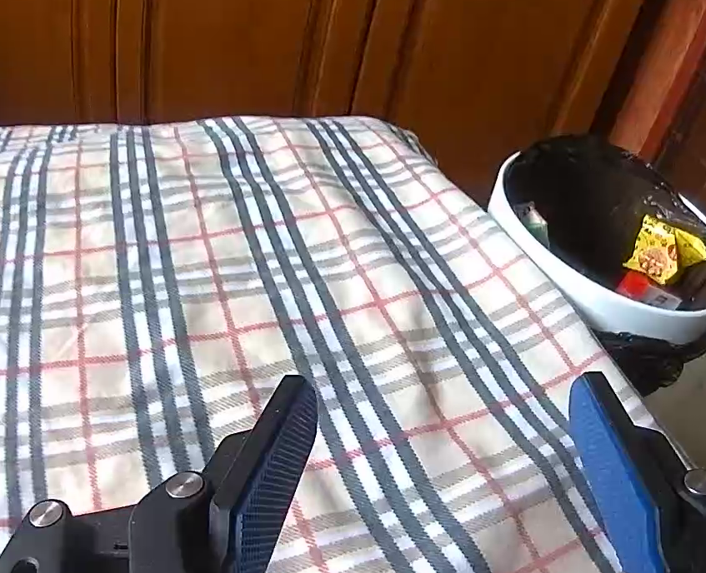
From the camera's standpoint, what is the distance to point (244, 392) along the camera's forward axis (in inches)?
9.03

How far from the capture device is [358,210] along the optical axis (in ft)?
1.094

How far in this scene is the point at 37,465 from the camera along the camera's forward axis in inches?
7.30

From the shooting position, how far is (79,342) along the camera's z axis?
235 millimetres

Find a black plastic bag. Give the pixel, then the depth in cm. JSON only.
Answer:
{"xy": [583, 226], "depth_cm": 43.3}

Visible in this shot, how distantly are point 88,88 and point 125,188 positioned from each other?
28.91 inches

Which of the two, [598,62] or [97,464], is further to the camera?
[598,62]

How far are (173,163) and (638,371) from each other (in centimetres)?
34.4

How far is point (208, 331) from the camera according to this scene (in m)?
0.251

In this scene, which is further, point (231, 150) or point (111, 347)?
point (231, 150)

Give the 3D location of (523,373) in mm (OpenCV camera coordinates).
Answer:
(86, 45, 251)

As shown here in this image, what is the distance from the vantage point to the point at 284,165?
35.9 centimetres

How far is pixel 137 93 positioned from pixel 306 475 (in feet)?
2.931

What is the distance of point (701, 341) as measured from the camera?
29.6cm

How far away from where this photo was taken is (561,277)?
285 millimetres

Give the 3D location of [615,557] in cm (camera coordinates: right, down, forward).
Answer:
(10.9, 12.3, 18.4)

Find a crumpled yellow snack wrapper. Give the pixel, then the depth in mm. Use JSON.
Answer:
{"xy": [665, 252], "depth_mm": 347}

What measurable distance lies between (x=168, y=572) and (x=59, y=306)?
0.227m

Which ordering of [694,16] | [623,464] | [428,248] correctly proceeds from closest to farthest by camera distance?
[623,464]
[428,248]
[694,16]
